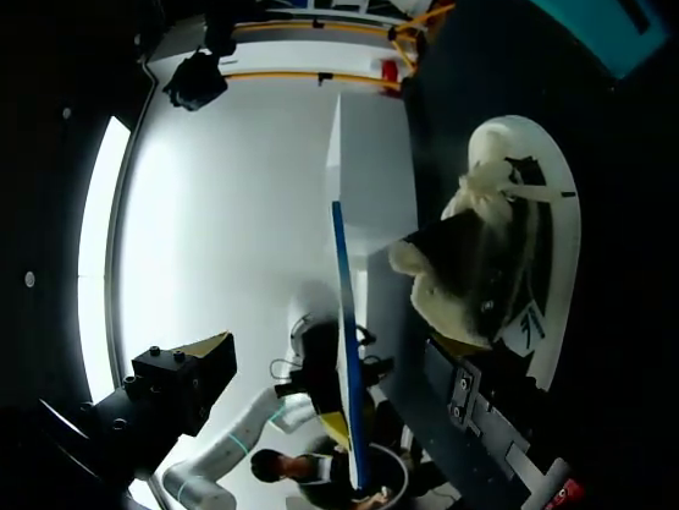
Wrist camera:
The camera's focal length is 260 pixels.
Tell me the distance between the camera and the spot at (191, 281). 1.54 meters.
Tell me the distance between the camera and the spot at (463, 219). 0.16 meters.
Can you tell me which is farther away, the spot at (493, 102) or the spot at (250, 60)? The spot at (250, 60).
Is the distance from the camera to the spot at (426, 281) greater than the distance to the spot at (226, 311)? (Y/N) N.
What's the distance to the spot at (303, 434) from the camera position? 1.50 meters.
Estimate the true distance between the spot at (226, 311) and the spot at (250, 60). 2.10 meters.
